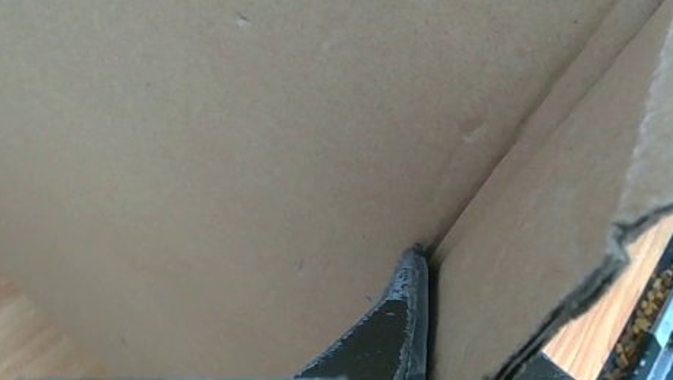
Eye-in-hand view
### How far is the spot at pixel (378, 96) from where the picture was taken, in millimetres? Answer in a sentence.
Looking through the camera, the spot at pixel (378, 96) is about 121mm away.

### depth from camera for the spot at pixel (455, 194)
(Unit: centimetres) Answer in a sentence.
From the viewpoint of this photo, the spot at pixel (455, 194) is 12.1cm away.

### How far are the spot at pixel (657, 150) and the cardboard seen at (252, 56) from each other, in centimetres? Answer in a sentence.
The segment joining the spot at pixel (657, 150) and the cardboard seen at (252, 56) has a length of 9.4cm.

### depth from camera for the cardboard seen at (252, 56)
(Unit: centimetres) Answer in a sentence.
The cardboard seen at (252, 56) has a depth from the camera of 13.6cm.

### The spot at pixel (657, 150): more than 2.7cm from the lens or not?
Yes

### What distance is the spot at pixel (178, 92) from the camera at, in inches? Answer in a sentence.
From the viewpoint of this photo, the spot at pixel (178, 92) is 6.1in away.

